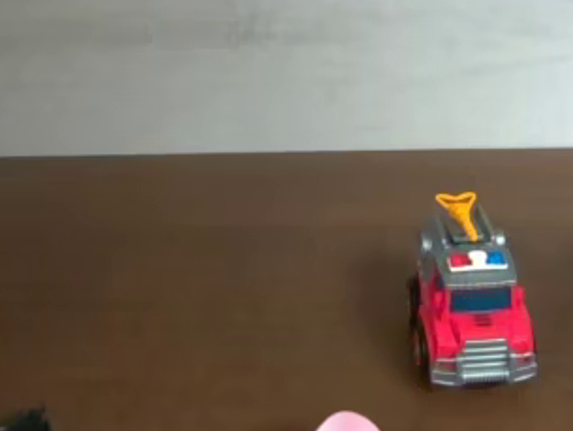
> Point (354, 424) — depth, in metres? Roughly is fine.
0.26
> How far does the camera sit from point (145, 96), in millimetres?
648
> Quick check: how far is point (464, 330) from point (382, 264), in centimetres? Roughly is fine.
14
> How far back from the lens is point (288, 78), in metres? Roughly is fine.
0.61
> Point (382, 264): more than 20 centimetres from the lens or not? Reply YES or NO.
YES
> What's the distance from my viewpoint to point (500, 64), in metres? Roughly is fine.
0.56
